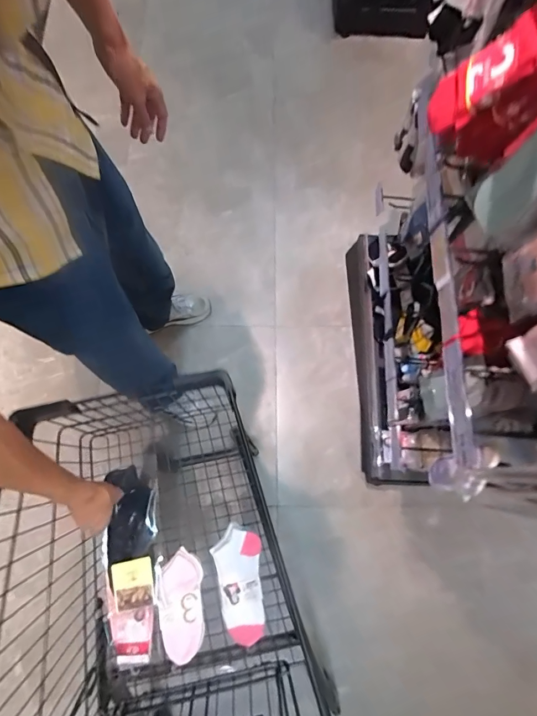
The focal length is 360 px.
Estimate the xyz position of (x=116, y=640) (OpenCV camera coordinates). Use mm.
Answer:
(-283, 530, 665)

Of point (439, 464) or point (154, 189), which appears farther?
point (154, 189)

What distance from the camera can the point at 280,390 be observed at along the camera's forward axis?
126.8 cm

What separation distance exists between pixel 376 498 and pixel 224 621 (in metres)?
0.637

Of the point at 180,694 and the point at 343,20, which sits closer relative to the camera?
the point at 180,694

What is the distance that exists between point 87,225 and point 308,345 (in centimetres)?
88.8

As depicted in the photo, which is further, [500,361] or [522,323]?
[500,361]

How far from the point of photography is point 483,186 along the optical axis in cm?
59.0

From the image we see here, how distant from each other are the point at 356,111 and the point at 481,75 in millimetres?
1245

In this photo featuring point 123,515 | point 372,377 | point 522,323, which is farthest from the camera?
point 372,377

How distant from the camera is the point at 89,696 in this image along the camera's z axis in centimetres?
60.9

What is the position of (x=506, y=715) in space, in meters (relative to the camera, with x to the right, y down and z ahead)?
(0.638, 0.962, 0.956)

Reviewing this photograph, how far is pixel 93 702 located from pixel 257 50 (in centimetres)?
223.8

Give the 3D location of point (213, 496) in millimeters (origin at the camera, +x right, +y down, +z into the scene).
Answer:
(-112, 287, 740)

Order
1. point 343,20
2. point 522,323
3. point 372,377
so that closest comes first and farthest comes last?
point 522,323 → point 372,377 → point 343,20

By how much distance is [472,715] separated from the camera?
0.997 metres

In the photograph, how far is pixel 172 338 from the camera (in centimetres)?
130.8

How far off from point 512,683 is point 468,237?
119.0 cm

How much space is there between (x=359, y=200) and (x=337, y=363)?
25.50 inches

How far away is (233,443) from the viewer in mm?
759

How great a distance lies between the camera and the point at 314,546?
110.8 centimetres

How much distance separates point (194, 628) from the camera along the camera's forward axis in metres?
0.666

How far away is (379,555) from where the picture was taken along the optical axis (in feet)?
3.606
